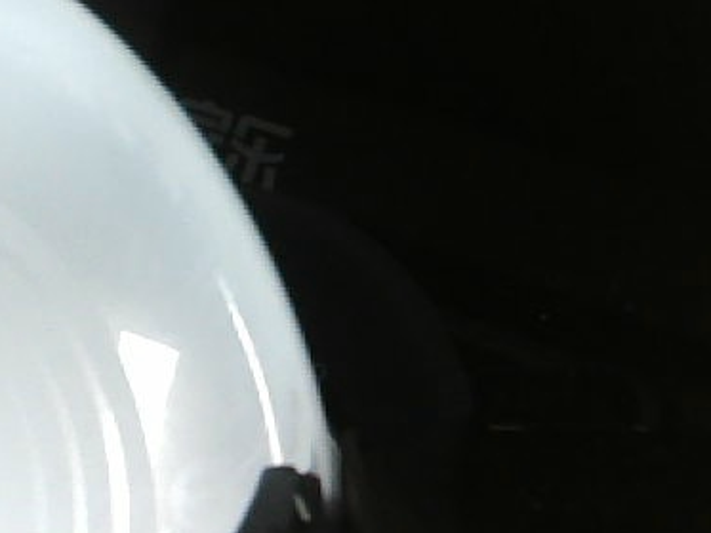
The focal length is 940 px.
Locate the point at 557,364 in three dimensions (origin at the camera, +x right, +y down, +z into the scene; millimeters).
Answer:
(41, 20, 192)

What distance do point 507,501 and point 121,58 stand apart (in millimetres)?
116

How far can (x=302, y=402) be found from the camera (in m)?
0.117

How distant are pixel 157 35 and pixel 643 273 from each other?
121mm

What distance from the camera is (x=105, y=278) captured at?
0.133 m

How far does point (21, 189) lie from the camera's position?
134 mm

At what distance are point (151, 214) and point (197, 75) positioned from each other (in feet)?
0.309

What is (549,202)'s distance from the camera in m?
0.197

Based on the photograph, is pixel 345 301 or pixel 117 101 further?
pixel 345 301

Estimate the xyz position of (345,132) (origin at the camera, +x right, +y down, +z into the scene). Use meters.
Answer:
(-0.002, -0.030, 0.207)

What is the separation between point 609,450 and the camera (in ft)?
0.616

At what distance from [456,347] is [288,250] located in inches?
1.66

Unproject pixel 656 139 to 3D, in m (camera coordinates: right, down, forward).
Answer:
(0.061, -0.026, 0.194)

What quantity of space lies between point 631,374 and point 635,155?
4.4cm

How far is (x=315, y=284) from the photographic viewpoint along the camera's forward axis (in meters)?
0.204

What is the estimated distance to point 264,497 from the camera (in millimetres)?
102

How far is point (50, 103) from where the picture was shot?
0.130 m

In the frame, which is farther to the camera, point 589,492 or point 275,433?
point 589,492

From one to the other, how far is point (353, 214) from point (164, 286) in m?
0.081

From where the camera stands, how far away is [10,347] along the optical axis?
13.6cm

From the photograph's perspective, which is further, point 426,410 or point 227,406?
point 426,410
